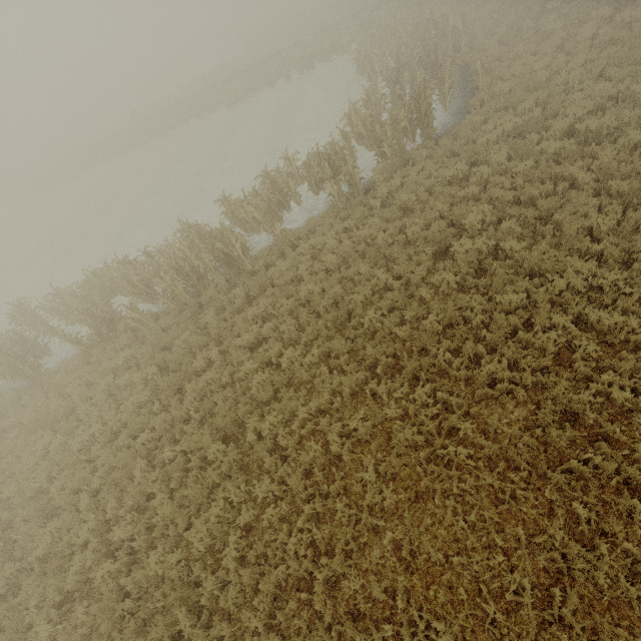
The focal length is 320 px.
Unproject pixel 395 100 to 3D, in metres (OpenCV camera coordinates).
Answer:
(3.52, -10.36, 15.10)

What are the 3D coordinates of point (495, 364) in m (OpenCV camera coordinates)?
(3.69, 0.92, 6.77)

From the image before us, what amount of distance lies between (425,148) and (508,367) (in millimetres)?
9915

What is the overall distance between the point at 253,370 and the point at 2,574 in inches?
308

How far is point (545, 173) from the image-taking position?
941 centimetres

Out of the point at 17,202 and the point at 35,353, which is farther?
the point at 17,202

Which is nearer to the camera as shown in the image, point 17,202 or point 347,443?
point 347,443

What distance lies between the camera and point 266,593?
602 cm

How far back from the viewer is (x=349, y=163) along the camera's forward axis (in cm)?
1221

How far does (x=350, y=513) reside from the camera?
21.1 feet

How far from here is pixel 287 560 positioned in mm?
5852

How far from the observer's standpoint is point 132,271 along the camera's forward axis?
13.3 metres

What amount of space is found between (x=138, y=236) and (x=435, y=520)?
72.3ft

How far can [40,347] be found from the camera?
1436 cm

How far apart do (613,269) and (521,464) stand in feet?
16.1

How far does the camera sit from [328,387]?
799 centimetres

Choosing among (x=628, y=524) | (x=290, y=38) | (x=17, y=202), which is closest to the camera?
(x=628, y=524)

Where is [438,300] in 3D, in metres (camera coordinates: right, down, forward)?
(3.12, -0.52, 8.51)

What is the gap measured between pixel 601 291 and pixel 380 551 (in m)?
7.21

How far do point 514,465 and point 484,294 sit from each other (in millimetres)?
4071

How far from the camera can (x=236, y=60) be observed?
32500 millimetres

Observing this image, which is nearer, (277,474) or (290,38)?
(277,474)

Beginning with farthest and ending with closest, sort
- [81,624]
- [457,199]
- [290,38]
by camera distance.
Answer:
[290,38] > [457,199] > [81,624]
